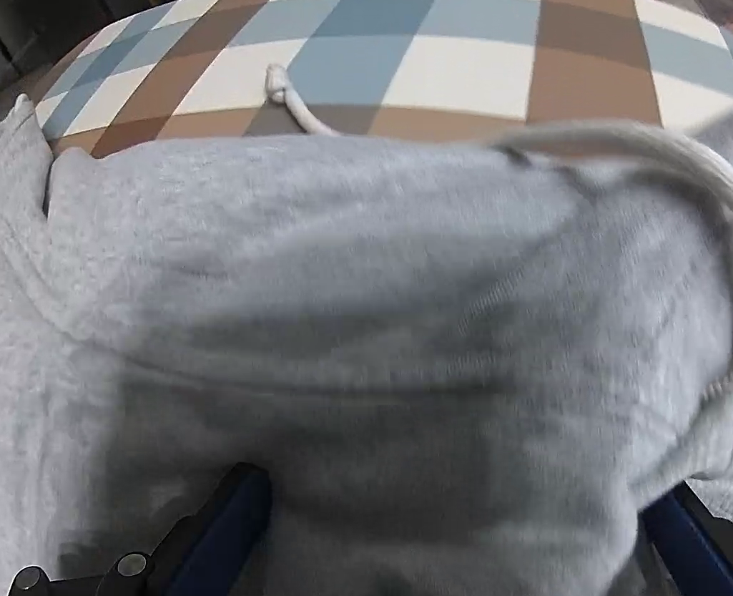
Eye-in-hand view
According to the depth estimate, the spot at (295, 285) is 12.1 centimeters from the camera.
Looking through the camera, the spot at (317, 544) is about 9.3 centimeters away.
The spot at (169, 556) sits 6.8 centimeters from the camera.
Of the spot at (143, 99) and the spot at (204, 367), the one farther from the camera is the spot at (143, 99).
